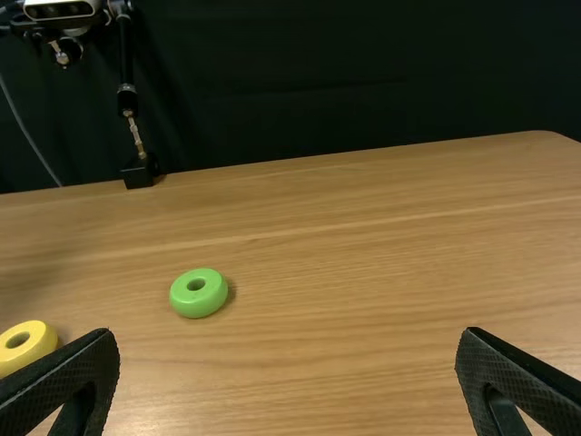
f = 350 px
<question>Give an estimate of the distance between the surface at (35, 395) and the surface at (329, 297). (in inches)</question>
<answer>10.7</answer>
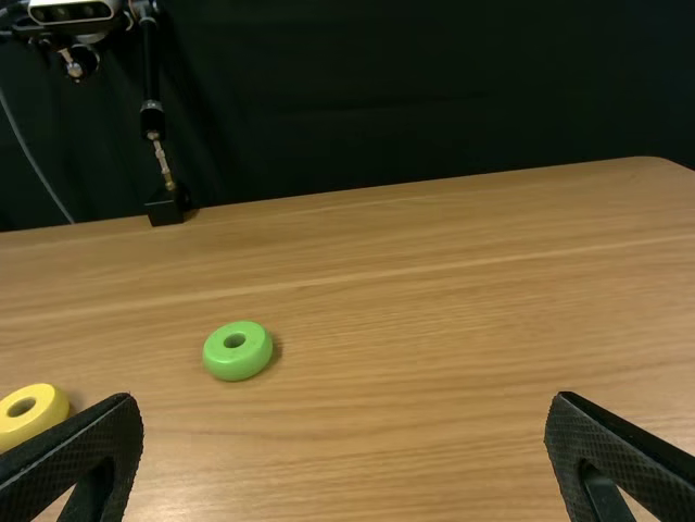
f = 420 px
<question>Give an estimate of the distance between the surface at (211, 444) and the surface at (217, 411). (in inches)</question>
<answer>1.0</answer>
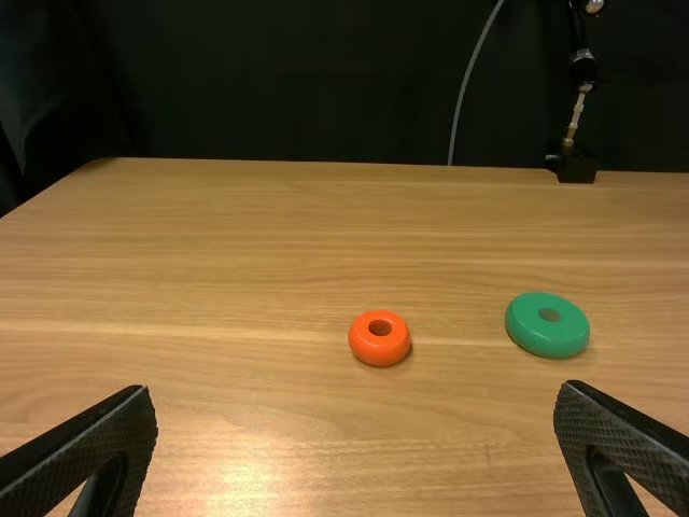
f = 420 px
<question>Give an estimate of the distance between the surface at (377, 236) and the surface at (151, 248). (in inches)</question>
<answer>8.9</answer>
